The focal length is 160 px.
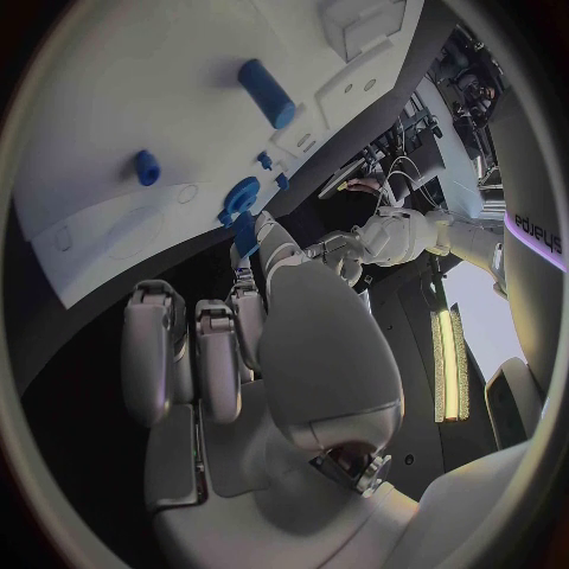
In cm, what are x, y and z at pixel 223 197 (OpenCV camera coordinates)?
(-7.9, -9.8, 20.3)

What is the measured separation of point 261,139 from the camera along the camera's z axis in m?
0.15

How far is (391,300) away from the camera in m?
2.33

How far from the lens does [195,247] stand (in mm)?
282

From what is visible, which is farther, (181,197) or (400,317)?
(400,317)

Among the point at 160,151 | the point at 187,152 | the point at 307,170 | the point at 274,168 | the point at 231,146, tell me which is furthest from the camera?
the point at 307,170

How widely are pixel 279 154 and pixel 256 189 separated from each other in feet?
0.17

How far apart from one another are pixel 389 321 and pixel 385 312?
0.22 meters

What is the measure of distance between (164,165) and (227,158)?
0.230ft

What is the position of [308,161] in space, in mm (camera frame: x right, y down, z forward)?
(63, -216, 310)

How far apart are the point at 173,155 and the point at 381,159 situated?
5.184 ft

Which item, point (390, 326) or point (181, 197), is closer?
point (181, 197)

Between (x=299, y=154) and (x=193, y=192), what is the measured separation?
0.575 feet

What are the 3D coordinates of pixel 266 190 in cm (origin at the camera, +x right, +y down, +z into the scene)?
(-2.8, -15.1, 29.7)

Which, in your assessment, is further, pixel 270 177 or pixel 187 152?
pixel 270 177

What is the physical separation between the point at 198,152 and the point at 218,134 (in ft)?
0.06

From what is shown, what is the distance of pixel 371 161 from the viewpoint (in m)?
1.18

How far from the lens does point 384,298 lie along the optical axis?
2522 millimetres

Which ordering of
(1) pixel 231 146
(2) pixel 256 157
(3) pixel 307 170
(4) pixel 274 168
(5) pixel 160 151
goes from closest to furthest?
(5) pixel 160 151
(1) pixel 231 146
(2) pixel 256 157
(4) pixel 274 168
(3) pixel 307 170

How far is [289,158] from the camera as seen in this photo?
0.776 ft

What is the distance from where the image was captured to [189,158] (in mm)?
94

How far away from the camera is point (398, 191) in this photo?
1114mm

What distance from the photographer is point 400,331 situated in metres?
1.77
